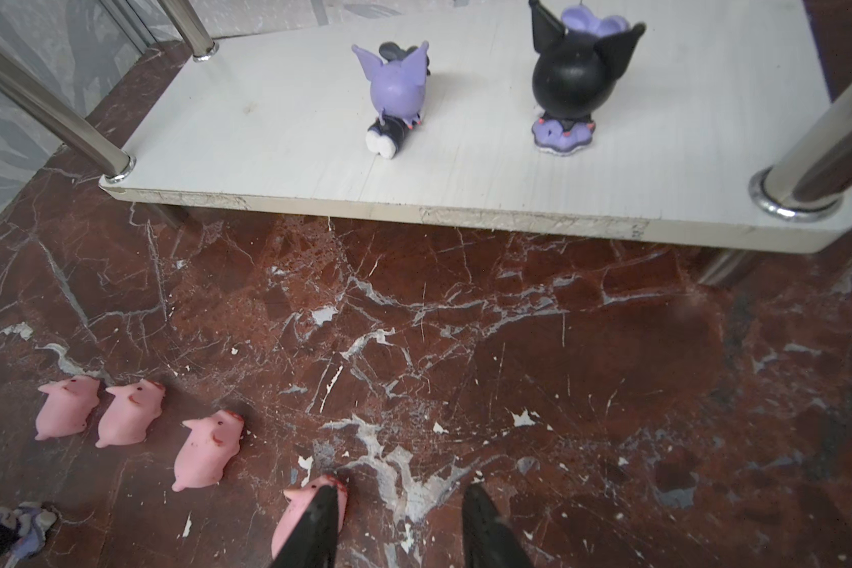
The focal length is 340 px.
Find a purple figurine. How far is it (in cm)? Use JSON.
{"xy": [396, 79], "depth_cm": 20.8}
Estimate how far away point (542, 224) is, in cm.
18.9
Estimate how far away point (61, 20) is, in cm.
54.4
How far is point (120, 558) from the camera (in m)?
0.227
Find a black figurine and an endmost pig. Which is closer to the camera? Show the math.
Black figurine: at (585, 45), depth ≈ 15.1 cm
Endmost pig: at (210, 447), depth ≈ 21.7 cm
Comparison: 15.1 < 21.7
Closer to the camera: black figurine
